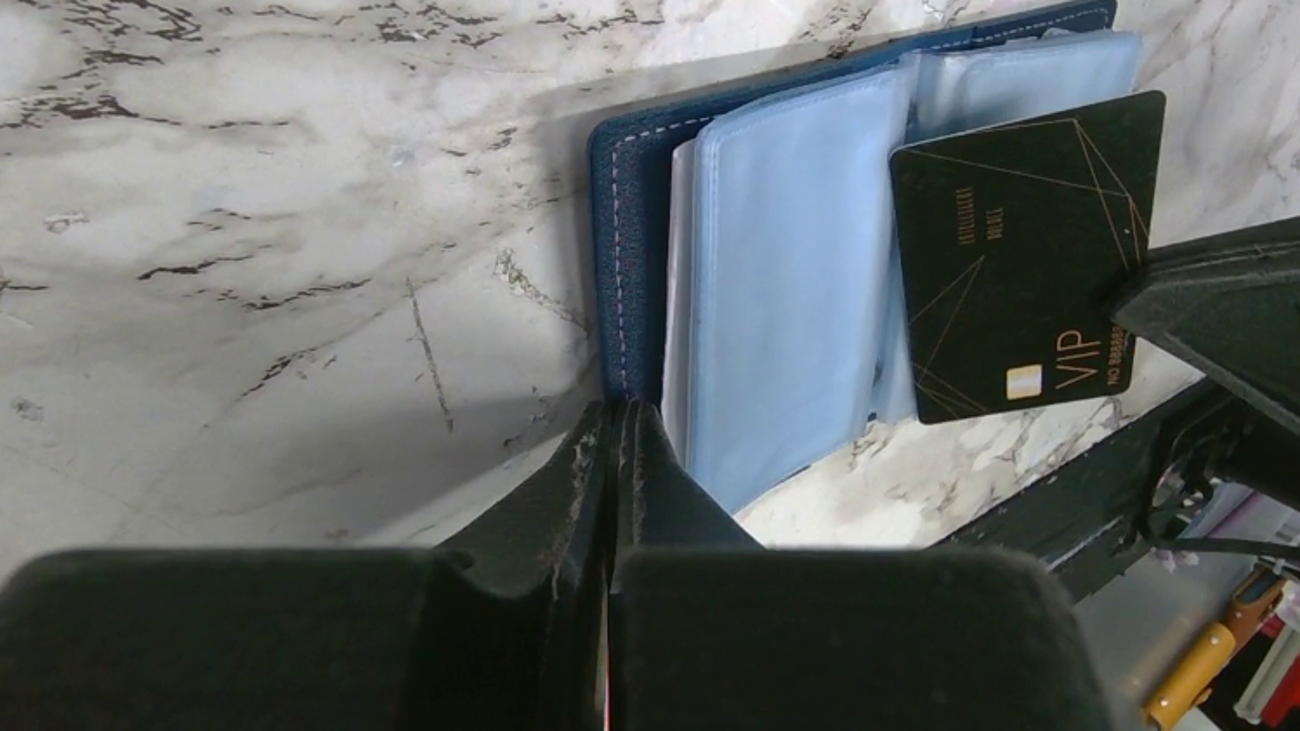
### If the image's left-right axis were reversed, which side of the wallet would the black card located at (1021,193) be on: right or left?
Left

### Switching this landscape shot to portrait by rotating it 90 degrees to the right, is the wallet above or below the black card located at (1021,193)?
Above

